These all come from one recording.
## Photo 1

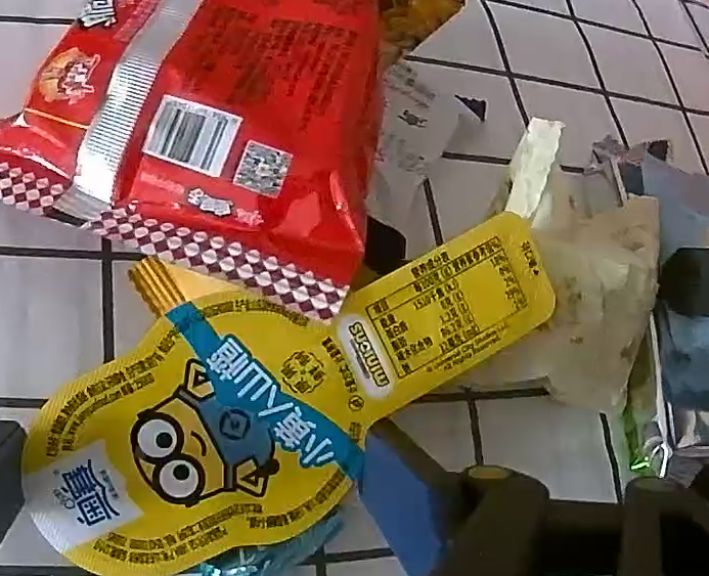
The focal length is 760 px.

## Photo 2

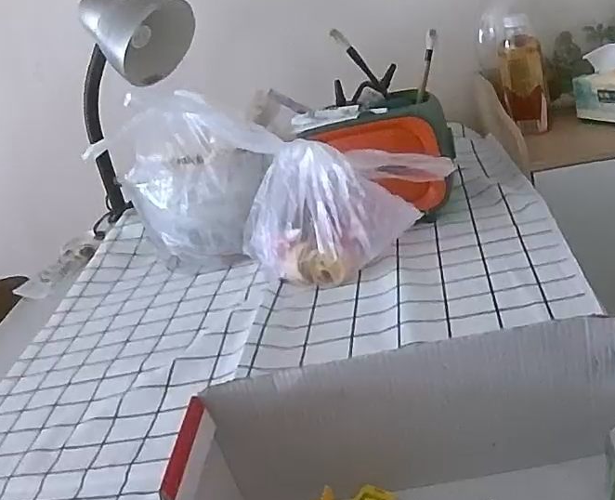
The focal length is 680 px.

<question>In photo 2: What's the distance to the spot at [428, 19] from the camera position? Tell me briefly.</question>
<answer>The camera is 113.8 centimetres from the spot at [428, 19].</answer>
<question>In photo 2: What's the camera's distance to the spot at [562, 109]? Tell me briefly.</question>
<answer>104.5 centimetres or so.</answer>
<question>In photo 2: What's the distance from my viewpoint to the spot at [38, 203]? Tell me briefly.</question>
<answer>Its depth is about 131.7 centimetres.</answer>
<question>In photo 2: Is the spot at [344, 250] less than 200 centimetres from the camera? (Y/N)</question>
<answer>Y.</answer>
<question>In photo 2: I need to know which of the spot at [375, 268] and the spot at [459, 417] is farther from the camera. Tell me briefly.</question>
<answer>the spot at [375, 268]</answer>
